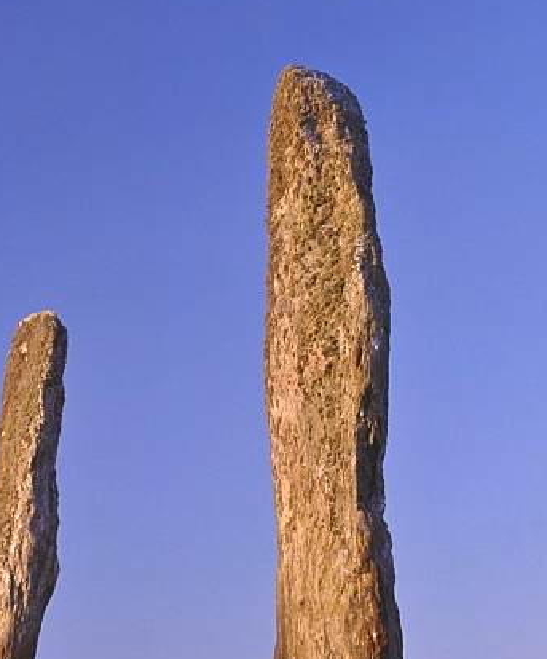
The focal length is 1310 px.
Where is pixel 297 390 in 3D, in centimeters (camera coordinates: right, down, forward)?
(19, 51, 1089)

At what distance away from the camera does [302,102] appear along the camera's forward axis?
12.1 metres

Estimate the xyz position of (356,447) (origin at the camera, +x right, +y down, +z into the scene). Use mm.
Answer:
(648, 933, 10331)

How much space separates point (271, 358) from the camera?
11319 millimetres

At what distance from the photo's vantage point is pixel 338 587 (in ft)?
32.7

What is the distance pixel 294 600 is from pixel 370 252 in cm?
292

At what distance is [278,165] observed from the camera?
12.1 m

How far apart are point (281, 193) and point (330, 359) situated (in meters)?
1.90

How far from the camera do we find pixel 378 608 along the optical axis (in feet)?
32.3

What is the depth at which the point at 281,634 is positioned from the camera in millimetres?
10432

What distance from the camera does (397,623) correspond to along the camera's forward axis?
33.0 ft

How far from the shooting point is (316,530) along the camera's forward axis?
33.7 feet

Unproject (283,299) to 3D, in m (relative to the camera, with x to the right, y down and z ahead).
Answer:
(0.08, -0.26, 11.38)

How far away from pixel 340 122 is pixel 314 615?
173 inches

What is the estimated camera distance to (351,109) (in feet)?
39.4

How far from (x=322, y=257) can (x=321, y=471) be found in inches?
74.2

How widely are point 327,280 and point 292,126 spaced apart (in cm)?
174

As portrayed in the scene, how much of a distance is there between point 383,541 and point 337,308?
1973 millimetres
